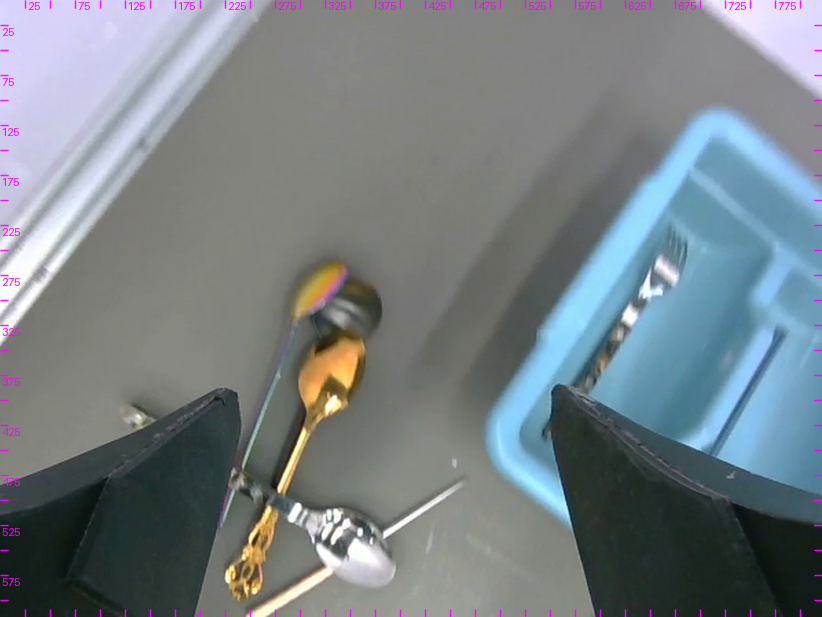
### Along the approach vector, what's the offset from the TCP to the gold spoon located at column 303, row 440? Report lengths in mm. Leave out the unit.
101

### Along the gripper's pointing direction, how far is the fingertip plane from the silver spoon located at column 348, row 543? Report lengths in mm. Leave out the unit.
43

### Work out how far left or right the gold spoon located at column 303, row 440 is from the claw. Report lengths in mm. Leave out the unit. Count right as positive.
-62

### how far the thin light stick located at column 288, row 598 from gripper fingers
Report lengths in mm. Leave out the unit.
291

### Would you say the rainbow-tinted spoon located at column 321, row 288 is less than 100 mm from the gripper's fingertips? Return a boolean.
False

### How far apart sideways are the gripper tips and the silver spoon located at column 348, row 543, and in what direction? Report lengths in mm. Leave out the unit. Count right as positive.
-29

